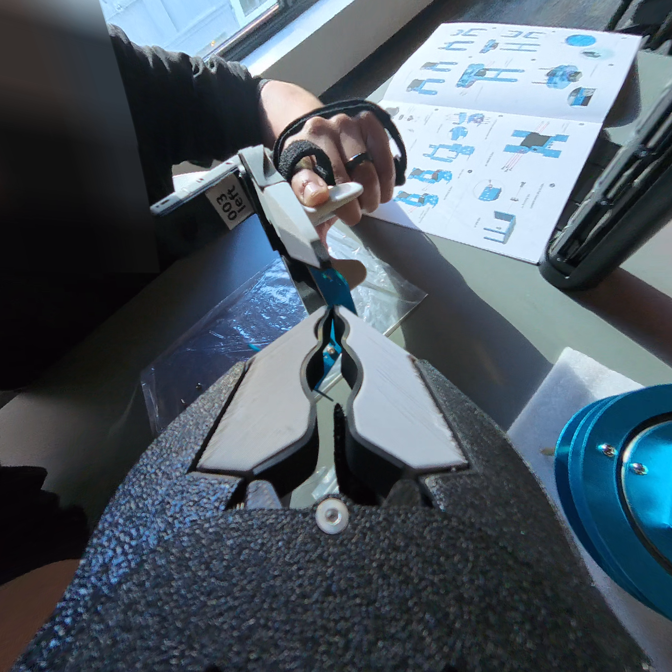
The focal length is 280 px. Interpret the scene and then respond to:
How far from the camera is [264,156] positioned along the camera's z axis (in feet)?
0.57

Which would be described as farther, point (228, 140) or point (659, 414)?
point (228, 140)

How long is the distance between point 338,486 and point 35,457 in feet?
1.18

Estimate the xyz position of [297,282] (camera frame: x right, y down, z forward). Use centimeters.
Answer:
(-3.0, -4.2, 22.1)

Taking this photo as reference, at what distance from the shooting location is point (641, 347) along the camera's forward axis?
23.7 cm

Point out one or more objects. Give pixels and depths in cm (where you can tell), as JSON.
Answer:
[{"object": "blue metal disc", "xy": [618, 491], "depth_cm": 14.7}, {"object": "clear plastic bag", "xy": [236, 327]}, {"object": "thin blue plate", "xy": [336, 287], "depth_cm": 15.8}, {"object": "grey table", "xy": [509, 309], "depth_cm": 27.4}]

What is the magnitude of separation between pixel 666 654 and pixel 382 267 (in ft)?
1.12

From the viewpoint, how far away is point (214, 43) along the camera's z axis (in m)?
1.49

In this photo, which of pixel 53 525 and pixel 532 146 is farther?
pixel 532 146

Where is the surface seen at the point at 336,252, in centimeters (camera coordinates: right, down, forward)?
(0.0, -10.3, 34.6)

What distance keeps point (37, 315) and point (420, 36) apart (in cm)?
254.2

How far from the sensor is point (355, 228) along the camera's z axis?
0.35m

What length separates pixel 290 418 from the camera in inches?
2.96

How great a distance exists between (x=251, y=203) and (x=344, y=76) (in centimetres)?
216.2

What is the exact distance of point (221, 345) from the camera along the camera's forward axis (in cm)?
33.0

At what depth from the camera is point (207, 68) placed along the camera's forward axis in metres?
0.38

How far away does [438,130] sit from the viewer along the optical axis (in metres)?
0.38

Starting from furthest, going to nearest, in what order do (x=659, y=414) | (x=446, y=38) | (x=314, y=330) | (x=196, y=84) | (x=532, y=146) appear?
(x=446, y=38) > (x=196, y=84) > (x=532, y=146) > (x=659, y=414) > (x=314, y=330)
